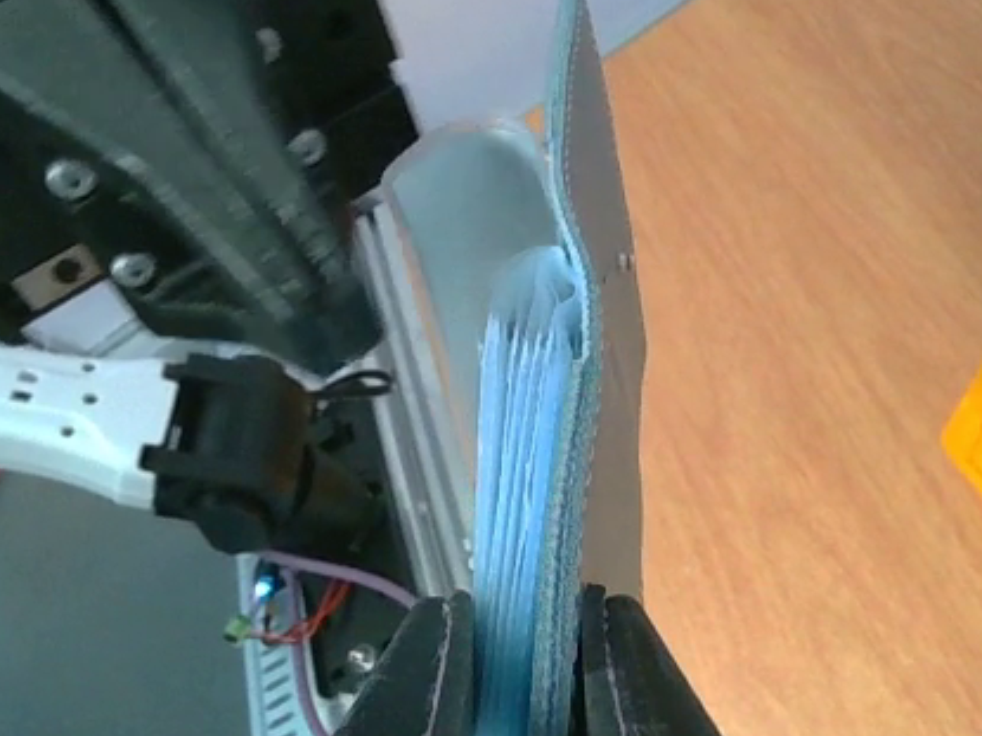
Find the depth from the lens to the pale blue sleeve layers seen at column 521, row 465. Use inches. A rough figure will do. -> 4
